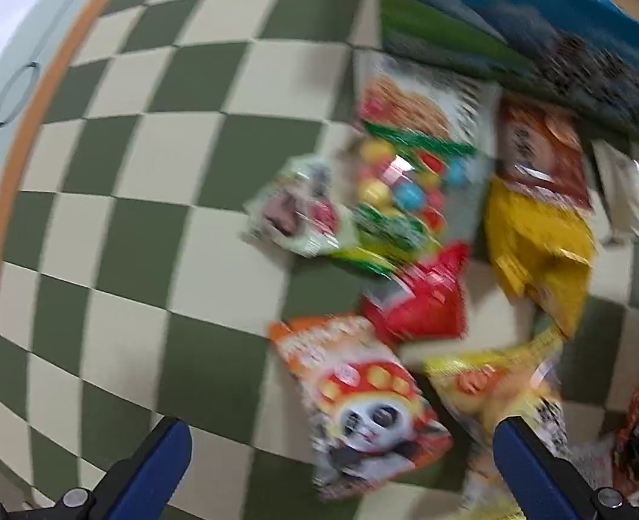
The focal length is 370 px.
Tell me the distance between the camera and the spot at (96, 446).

23.7 centimetres

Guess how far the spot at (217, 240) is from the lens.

24.4 centimetres

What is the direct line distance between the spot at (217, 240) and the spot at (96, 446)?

20.2 centimetres

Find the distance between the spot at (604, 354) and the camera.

19.2 centimetres

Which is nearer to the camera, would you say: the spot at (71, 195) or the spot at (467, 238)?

The spot at (467, 238)

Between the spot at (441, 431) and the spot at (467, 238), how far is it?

11.8 centimetres

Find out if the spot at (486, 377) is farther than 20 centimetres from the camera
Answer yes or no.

No

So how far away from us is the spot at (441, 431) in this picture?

17.4 centimetres

